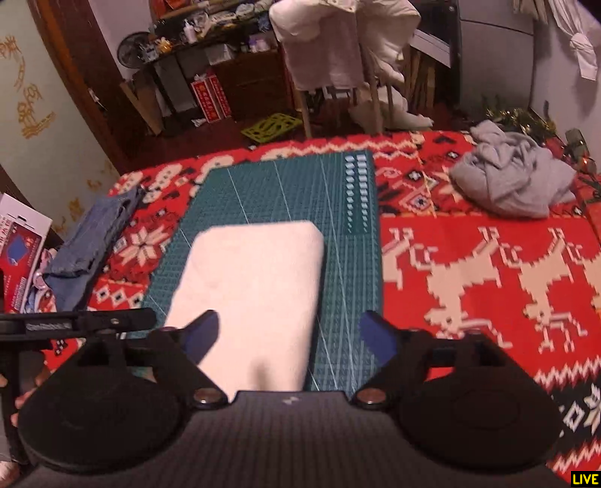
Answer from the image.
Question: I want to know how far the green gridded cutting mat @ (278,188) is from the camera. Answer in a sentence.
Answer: Seen from the camera, the green gridded cutting mat @ (278,188) lies at a depth of 426 mm.

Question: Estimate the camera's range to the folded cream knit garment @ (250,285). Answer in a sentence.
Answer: The estimated depth of the folded cream knit garment @ (250,285) from the camera is 264 mm.

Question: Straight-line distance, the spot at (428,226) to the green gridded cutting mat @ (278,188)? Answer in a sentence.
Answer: A straight line from the spot at (428,226) to the green gridded cutting mat @ (278,188) would be 230 mm long.

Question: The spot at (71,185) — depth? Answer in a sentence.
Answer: The spot at (71,185) has a depth from the camera of 1360 mm.

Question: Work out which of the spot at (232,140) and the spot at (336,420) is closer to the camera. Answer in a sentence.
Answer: Of the spot at (232,140) and the spot at (336,420), the one in front from the camera's view is the spot at (336,420).

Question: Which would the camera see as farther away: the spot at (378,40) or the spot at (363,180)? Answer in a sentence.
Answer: Checking the spot at (378,40) against the spot at (363,180), the farther from the camera turns out to be the spot at (378,40).

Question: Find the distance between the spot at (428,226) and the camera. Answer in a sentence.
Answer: From the viewpoint of this photo, the spot at (428,226) is 312 mm away.

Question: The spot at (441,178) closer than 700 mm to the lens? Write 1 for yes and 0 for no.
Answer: 1

